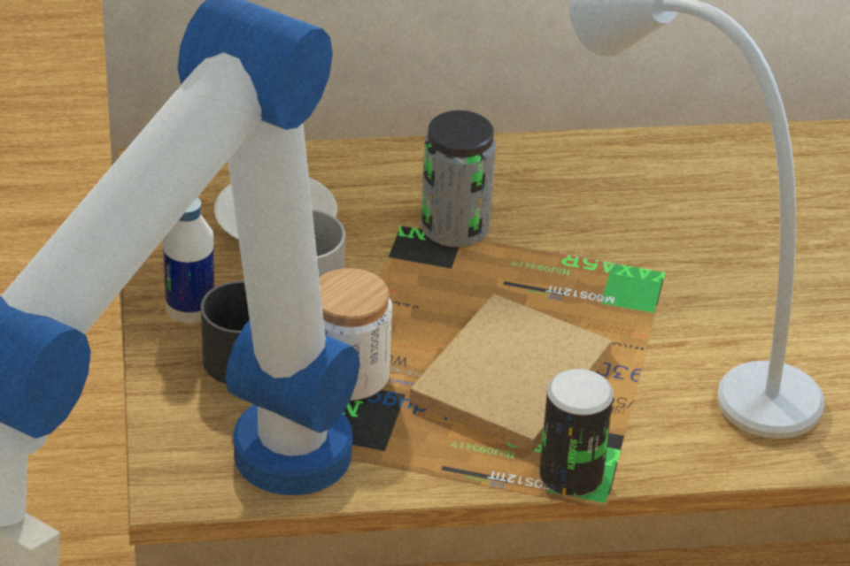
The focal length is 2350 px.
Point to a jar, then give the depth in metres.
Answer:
[458,179], 2.618 metres

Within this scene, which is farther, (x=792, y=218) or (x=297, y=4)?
(x=297, y=4)

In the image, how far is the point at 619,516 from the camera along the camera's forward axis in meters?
2.404

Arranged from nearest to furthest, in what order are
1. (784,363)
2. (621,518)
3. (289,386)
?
(289,386), (784,363), (621,518)

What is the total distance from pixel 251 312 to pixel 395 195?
54.3 cm

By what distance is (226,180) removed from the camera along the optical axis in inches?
108.99

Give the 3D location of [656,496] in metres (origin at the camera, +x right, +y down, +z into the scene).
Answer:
(0.236, 0.218, 2.393)

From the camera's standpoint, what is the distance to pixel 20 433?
6.093ft

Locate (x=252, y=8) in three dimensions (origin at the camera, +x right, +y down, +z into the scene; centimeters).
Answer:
(-14.8, -23.6, 201.8)

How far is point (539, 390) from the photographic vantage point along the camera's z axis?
247.7 centimetres

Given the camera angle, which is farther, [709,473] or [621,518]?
[621,518]

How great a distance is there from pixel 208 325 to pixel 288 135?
1.453ft

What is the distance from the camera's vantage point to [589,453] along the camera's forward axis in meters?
2.344

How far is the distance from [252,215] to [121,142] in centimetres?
85.4

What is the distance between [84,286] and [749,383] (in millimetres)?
889

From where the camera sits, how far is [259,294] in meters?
2.213

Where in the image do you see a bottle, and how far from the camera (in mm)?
[188, 265], 2518 mm

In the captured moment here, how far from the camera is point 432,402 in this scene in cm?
246.6

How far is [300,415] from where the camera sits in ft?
7.542
